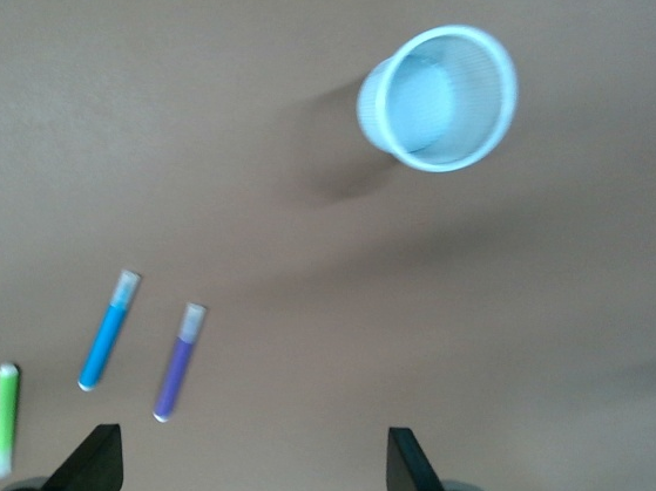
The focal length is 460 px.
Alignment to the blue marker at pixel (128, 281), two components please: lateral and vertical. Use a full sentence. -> You point straight at the blue marker at pixel (128, 281) after moving 0.136 m left and 0.021 m up.
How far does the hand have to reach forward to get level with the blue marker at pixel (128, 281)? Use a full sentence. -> The approach depth from the fingertips to the blue marker at pixel (128, 281) is about 0.264 m.
